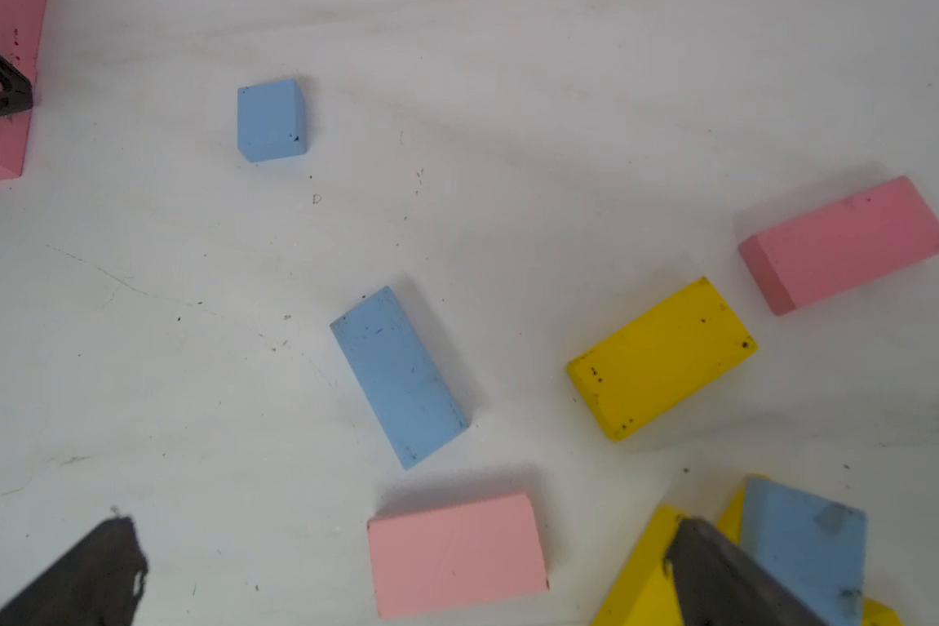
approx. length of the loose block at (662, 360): 63 millimetres
